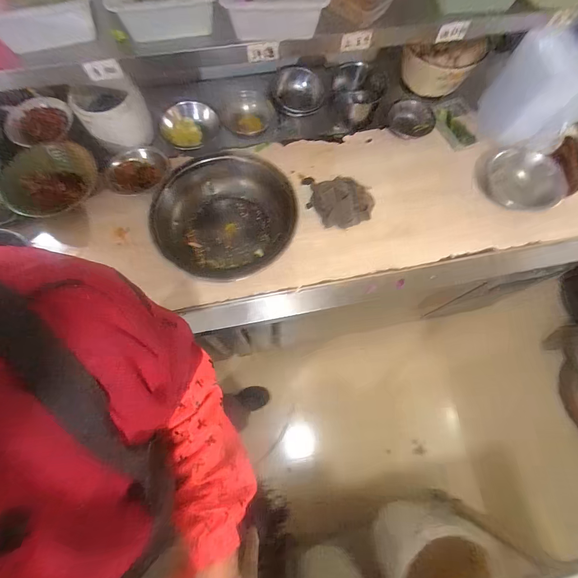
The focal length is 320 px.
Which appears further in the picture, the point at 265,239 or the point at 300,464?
the point at 300,464

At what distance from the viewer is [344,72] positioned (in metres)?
0.976

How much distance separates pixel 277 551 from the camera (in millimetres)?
1223

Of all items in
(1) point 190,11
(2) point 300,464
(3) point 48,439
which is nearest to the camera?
(3) point 48,439

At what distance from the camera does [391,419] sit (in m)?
1.452

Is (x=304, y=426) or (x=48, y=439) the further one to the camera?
(x=304, y=426)

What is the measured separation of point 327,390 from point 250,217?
39.33 inches

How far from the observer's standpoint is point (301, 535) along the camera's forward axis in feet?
4.166

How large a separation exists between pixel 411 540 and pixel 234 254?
98.6 cm

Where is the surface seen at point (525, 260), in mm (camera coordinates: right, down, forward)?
(622, -74, 832)

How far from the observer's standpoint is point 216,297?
0.773 metres

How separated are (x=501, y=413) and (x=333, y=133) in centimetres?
128.5

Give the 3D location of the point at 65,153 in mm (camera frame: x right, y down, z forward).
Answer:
(-566, -343, 802)

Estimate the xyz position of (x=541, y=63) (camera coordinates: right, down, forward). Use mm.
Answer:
(659, -587, 825)

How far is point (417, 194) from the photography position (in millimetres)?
865

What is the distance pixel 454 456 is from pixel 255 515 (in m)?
0.860

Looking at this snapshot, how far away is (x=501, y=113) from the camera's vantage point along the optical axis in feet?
3.059

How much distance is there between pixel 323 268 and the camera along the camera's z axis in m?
0.805

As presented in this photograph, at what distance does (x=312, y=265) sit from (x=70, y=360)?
648mm

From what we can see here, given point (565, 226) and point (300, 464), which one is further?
point (300, 464)

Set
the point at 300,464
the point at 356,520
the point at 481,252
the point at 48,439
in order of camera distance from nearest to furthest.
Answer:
the point at 48,439
the point at 481,252
the point at 356,520
the point at 300,464

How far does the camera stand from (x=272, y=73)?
102.0 cm

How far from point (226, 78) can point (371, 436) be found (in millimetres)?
1524
